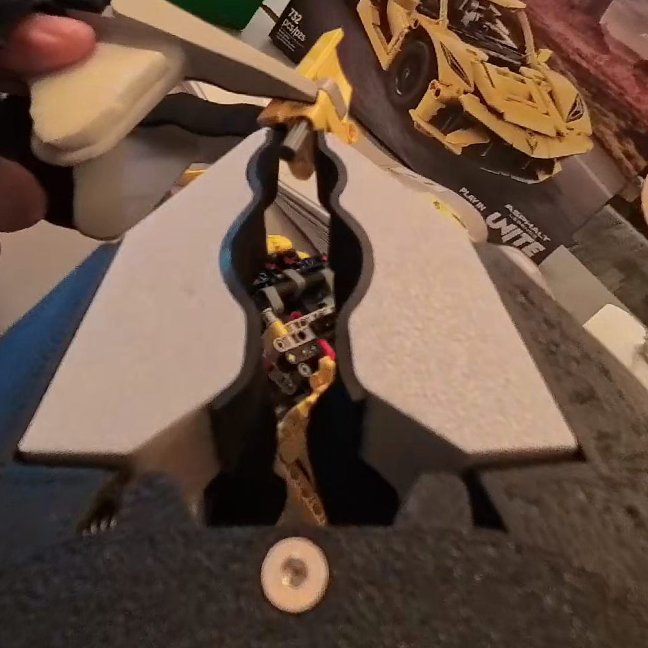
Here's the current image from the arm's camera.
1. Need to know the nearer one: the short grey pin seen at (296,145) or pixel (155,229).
Pixel (155,229) is closer.
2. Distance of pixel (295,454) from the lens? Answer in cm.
It's roughly 25.0 cm from the lens.
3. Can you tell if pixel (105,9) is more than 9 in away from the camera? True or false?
False
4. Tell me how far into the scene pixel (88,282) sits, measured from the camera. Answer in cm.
Its depth is about 8.7 cm.
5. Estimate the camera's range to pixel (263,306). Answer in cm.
Approximately 28.7 cm.
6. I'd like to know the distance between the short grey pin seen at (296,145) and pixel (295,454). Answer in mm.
It's about 142 mm.
